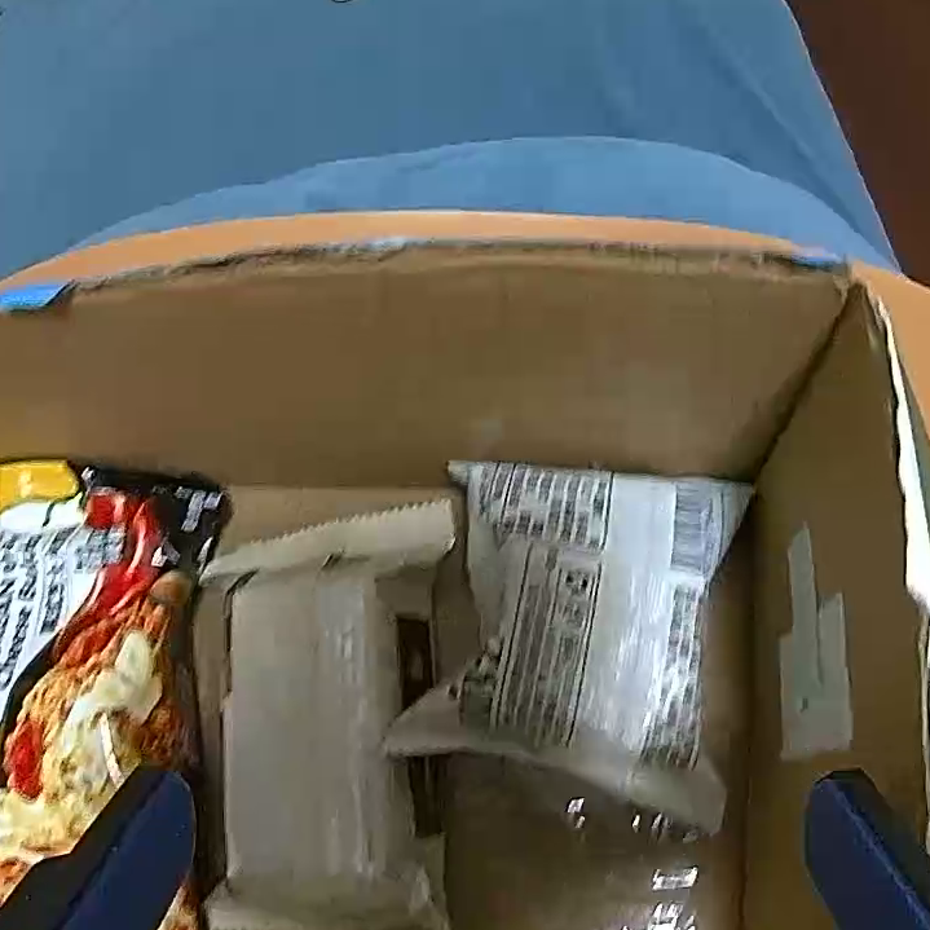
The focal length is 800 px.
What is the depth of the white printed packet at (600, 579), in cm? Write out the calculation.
Actual size ≈ 7.0 cm
Opposite edges: (556, 767), (625, 475)
Size in pixels = √((625 - 556)² + (767 - 475)²) = 300 px
Distance = focal length · actual size / size in pixels = 800 · 7.0 / 300 = 18.7 cm
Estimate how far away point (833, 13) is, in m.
1.141
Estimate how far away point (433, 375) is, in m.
0.166
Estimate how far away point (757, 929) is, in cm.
17.2
